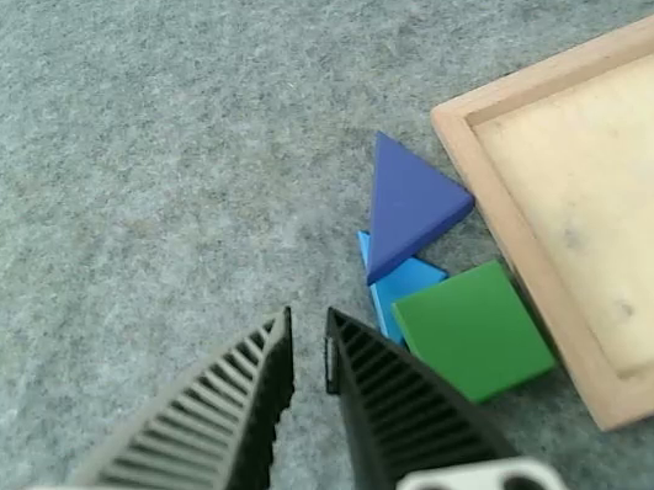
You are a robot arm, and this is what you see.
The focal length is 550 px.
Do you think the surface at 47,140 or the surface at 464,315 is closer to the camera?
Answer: The surface at 464,315.
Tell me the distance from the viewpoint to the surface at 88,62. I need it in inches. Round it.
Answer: 11 inches.
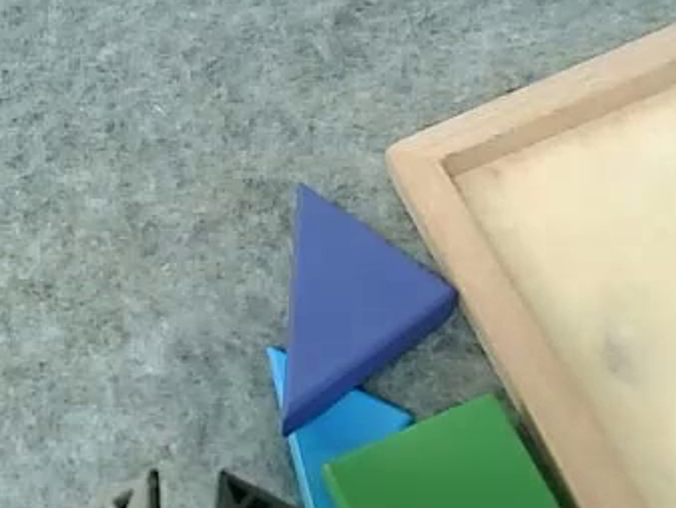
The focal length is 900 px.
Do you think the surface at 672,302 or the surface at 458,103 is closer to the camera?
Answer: The surface at 672,302.
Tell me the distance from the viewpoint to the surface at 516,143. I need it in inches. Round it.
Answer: 9 inches.
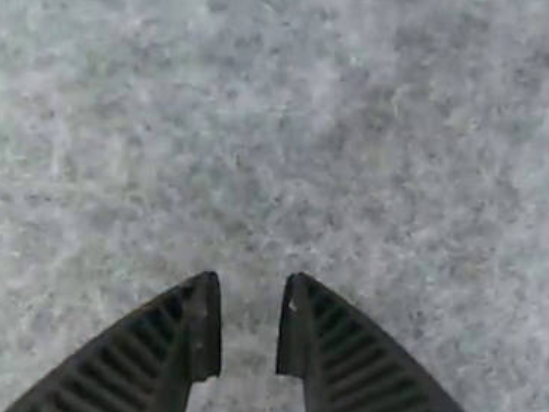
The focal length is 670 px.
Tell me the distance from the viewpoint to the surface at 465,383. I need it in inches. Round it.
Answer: 6 inches.
